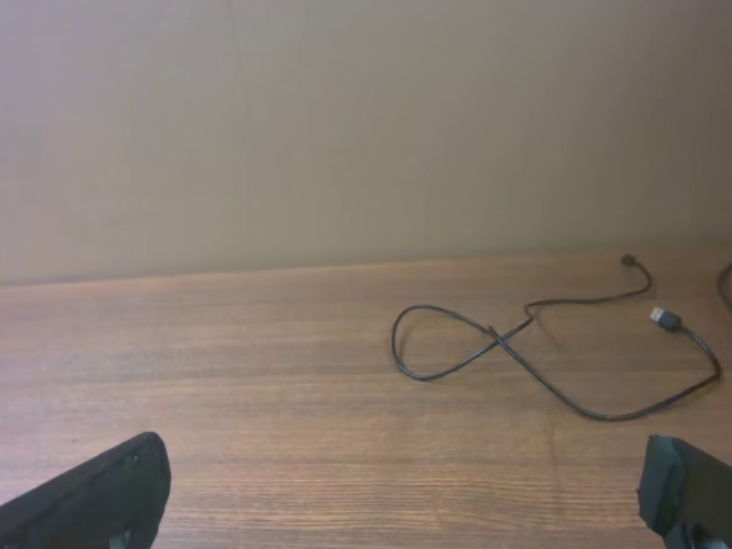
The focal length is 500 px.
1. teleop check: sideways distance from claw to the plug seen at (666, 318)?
right 0.23 meters
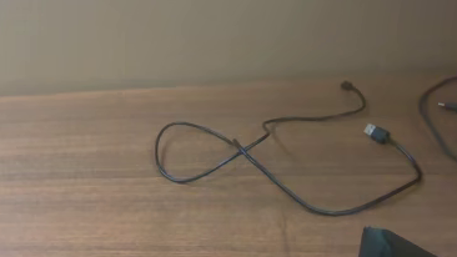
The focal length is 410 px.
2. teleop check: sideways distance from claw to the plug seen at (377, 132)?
right 0.23 meters
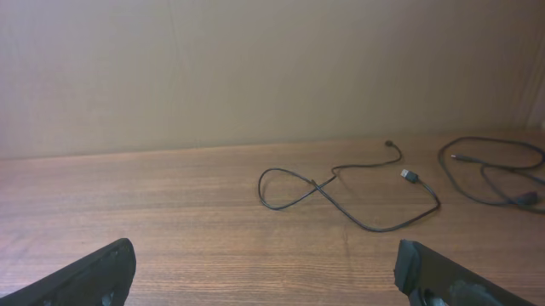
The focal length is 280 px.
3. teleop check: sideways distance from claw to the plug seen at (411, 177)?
right 0.23 meters
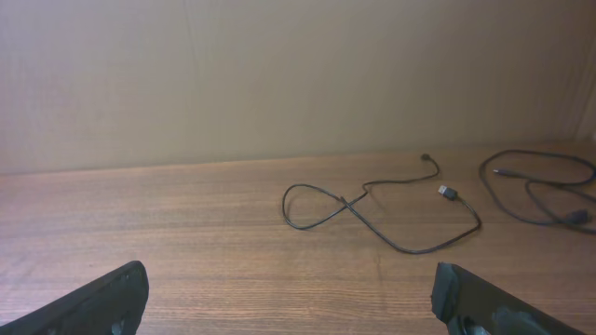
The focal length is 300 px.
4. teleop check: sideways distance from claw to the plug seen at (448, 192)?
right 0.23 meters
